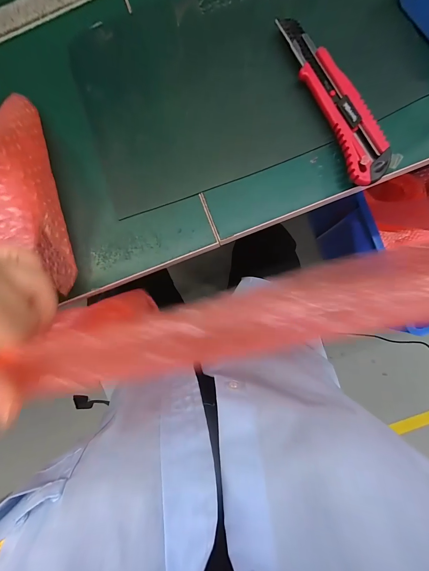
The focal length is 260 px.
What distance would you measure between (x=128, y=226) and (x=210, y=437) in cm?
21.3

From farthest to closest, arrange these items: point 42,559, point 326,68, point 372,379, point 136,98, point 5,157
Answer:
point 372,379, point 136,98, point 326,68, point 5,157, point 42,559

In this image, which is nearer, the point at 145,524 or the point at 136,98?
the point at 145,524

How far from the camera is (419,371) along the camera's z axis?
85.6 centimetres

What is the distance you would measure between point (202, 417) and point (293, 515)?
6.9 centimetres

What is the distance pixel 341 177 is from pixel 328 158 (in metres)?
0.024

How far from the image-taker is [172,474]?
145mm

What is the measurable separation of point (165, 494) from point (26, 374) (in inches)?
3.73

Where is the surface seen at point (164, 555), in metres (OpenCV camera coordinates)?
(-0.023, 0.126, 0.122)

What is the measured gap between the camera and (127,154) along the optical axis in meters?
0.276

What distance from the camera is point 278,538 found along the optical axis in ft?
0.424

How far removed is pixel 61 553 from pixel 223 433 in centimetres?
9.1

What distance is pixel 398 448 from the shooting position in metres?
0.166

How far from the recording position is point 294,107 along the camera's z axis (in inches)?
10.21

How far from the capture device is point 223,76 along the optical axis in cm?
26.5

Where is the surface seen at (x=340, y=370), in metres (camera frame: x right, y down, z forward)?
(0.486, 0.327, 1.009)

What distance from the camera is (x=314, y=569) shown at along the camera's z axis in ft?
0.391

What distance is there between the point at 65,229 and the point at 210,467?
243 millimetres

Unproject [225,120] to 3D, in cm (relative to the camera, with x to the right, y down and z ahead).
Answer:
(1.1, -16.9, 26.7)

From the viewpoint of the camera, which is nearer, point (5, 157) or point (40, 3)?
point (5, 157)

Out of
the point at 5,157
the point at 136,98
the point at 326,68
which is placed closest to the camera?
the point at 5,157

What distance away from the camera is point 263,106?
0.263m

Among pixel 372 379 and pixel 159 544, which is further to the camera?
pixel 372 379
